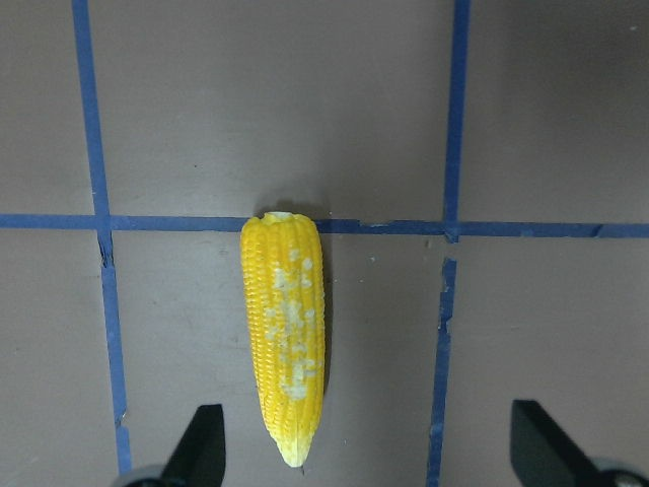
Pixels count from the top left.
object width the corn = 5cm
the corn depth (from camera) = 29cm
the corn longest visible dimension = 18cm
